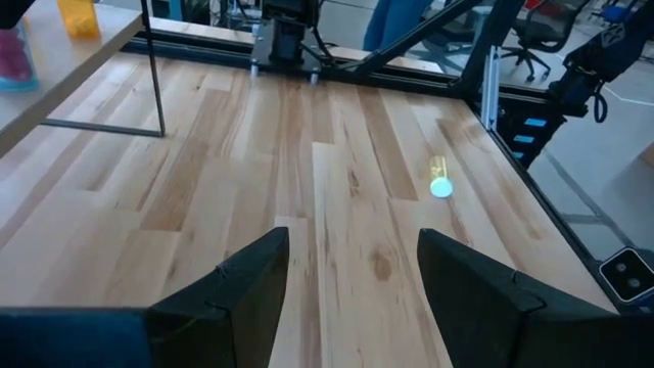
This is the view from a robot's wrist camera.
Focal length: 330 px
Which way is the pale yellow bottle at (85, 26) from the fingertips, left or right, and how far?
(a) right by 8.1 inches (b) left by 8.1 inches
Answer:
b
What forward distance along the approach axis separates the fingertips from the pale yellow bottle at (85, 26)?
(a) 5.2 inches (b) 7.6 inches
Answer:
b
Tell me the up/down offset of the pale yellow bottle at (85, 26) relative to the end effector's line of sight in the wrist image.
(a) down by 3.4 inches (b) up by 3.4 inches
Answer:
b
